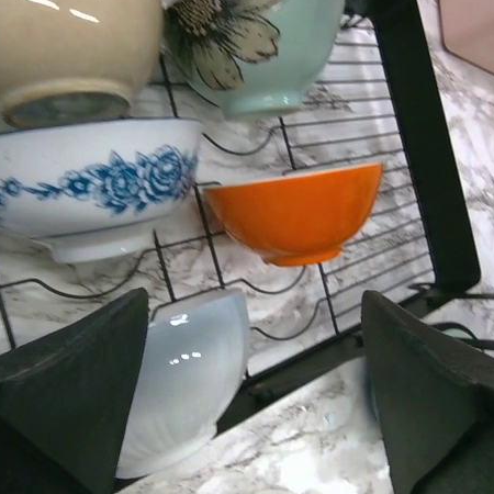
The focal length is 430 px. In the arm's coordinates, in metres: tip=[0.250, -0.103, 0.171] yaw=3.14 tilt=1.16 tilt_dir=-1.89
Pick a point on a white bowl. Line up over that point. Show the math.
White bowl: pixel (188, 371)
Where the gripper would land: (196, 304)
Error right in the image: about -0.001 m
Error up in the image: about -0.028 m
Image right, in the arm's axes = (cos(yaw), sin(yaw)) = (cos(3.14), sin(3.14)) = (-1.000, 0.002)
Image up, in the arm's axes = (-sin(yaw), cos(yaw)) = (-0.002, -1.000)
Move = error right * image right + error up * image up = -0.001 * (-1.000, 0.002) + (-0.028) * (-0.002, -1.000) = (0.001, 0.028) m
New position = tip + move = (0.250, -0.103) + (0.001, 0.028) = (0.251, -0.075) m
Length of the move = sqrt(0.001^2 + 0.028^2) = 0.028 m
Lined up to begin with (within 0.02 m)? 0.028 >= 0.02, so no
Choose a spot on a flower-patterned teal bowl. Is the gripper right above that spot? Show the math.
Flower-patterned teal bowl: pixel (259, 36)
Where the gripper would land: (196, 304)
Error right in the image: about 0.034 m
Error up in the image: about 0.146 m
Image right, in the arm's axes = (cos(yaw), sin(yaw)) = (cos(3.14), sin(3.14)) = (-1.000, 0.002)
Image up, in the arm's axes = (-sin(yaw), cos(yaw)) = (-0.002, -1.000)
Move = error right * image right + error up * image up = 0.034 * (-1.000, 0.002) + 0.146 * (-0.002, -1.000) = (-0.034, -0.146) m
New position = tip + move = (0.250, -0.103) + (-0.034, -0.146) = (0.216, -0.249) m
Length of the move = sqrt((-0.034)^2 + (-0.146)^2) = 0.150 m
Lined up (within 0.02 m)? 0.150 >= 0.02, so no
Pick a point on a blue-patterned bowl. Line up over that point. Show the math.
Blue-patterned bowl: pixel (73, 184)
Where the gripper would land: (196, 304)
Error right in the image: about -0.053 m
Error up in the image: about 0.044 m
Image right, in the arm's axes = (cos(yaw), sin(yaw)) = (cos(3.14), sin(3.14)) = (-1.000, 0.002)
Image up, in the arm's axes = (-sin(yaw), cos(yaw)) = (-0.002, -1.000)
Move = error right * image right + error up * image up = -0.053 * (-1.000, 0.002) + 0.044 * (-0.002, -1.000) = (0.053, -0.044) m
New position = tip + move = (0.250, -0.103) + (0.053, -0.044) = (0.303, -0.147) m
Length of the move = sqrt(0.053^2 + (-0.044)^2) = 0.069 m
Lined up to begin with (within 0.02 m)? 0.069 >= 0.02, so no
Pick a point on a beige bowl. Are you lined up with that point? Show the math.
Beige bowl: pixel (51, 42)
Where the gripper would land: (196, 304)
Error right in the image: about -0.065 m
Error up in the image: about 0.103 m
Image right, in the arm's axes = (cos(yaw), sin(yaw)) = (cos(3.14), sin(3.14)) = (-1.000, 0.002)
Image up, in the arm's axes = (-sin(yaw), cos(yaw)) = (-0.002, -1.000)
Move = error right * image right + error up * image up = -0.065 * (-1.000, 0.002) + 0.103 * (-0.002, -1.000) = (0.065, -0.103) m
New position = tip + move = (0.250, -0.103) + (0.065, -0.103) = (0.315, -0.206) m
Length of the move = sqrt(0.065^2 + (-0.103)^2) = 0.122 m
Lined up (within 0.02 m)? 0.122 >= 0.02, so no
